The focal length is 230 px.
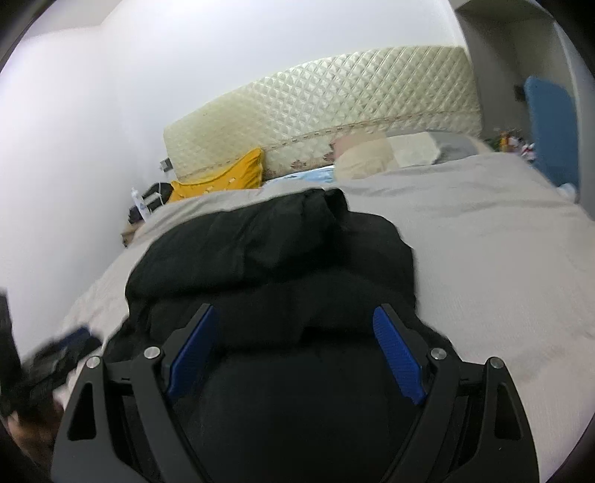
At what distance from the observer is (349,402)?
165 mm

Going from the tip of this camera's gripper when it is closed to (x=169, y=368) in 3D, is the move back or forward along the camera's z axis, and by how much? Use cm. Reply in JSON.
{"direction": "back", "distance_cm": 6.6}

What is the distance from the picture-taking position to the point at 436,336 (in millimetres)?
181

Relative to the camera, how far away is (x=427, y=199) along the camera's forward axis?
1.481 ft

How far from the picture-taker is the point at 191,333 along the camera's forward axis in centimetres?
8.3

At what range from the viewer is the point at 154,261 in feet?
0.987

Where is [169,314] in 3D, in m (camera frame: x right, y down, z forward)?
(-0.164, 0.091, 0.265)

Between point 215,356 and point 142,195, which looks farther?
point 142,195

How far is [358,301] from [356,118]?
3.101ft

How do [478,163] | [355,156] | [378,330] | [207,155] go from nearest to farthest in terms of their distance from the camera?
[378,330] < [478,163] < [355,156] < [207,155]

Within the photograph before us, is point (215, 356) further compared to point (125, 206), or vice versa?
point (125, 206)

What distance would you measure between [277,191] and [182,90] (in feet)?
3.457

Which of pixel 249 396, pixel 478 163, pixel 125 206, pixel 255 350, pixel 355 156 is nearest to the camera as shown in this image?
pixel 249 396

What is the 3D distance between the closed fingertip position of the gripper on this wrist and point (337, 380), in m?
0.114

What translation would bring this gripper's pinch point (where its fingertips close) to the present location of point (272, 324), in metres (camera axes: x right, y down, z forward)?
(-0.022, 0.045, 0.102)

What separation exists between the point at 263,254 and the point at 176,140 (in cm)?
129.6

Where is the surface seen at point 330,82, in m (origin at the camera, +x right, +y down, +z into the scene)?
(0.168, -0.734, 0.824)

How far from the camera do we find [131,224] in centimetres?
130.7

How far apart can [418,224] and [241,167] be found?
835 millimetres

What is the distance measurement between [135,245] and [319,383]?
42.25 inches

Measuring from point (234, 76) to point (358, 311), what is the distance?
4.191 ft

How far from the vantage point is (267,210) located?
0.292m

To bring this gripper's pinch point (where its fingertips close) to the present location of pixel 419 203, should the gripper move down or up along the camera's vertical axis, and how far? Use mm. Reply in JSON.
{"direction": "up", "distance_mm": 133}

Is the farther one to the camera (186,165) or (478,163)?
(186,165)

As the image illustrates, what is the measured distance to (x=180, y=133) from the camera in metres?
1.119

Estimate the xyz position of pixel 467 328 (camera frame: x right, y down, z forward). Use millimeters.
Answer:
(211, 99, 204)

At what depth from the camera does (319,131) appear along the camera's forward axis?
0.965 m
